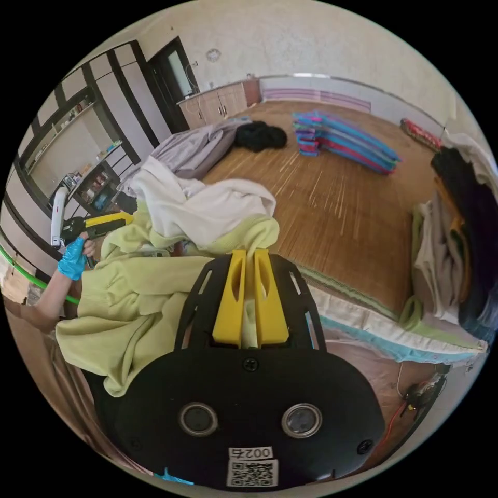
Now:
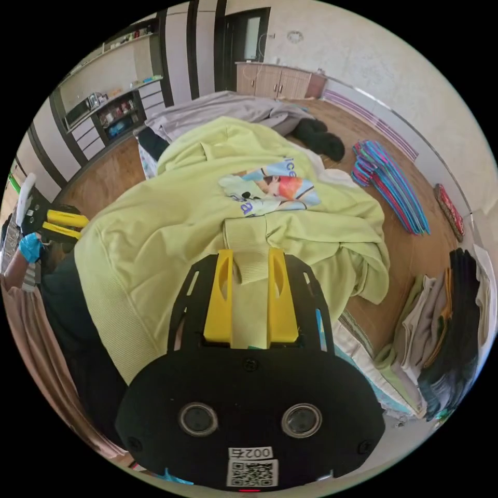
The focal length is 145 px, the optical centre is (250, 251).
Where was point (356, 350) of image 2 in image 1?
[366, 319]
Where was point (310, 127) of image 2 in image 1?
[246, 130]
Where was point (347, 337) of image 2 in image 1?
[346, 308]
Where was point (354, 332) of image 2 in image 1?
[353, 299]
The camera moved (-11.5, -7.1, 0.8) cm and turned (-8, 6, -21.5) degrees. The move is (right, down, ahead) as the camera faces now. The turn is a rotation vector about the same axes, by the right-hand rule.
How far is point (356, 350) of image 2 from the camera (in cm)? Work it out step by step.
Match in image 1: (366, 319)
Lens distortion: too large to triangulate
Estimated depth ≈ 25.2 cm
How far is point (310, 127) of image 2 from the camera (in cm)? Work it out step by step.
Match in image 1: (246, 130)
Lens distortion: too large to triangulate
Estimated depth ≈ 48.1 cm
